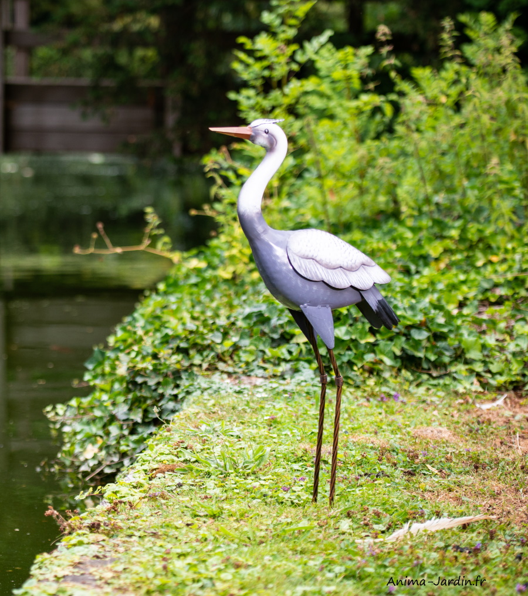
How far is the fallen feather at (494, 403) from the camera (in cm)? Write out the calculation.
Endpoints: (476, 406), (507, 395)
True span ≈ 19.8 cm
Apparent span = √((507 - 476)² + (406 - 395)²) = 33 px
Focal length ≈ 1500 px
Distance from the camera = focal length · true span / apparent span = 1500 · 19.8 / 33 = 900.0 cm
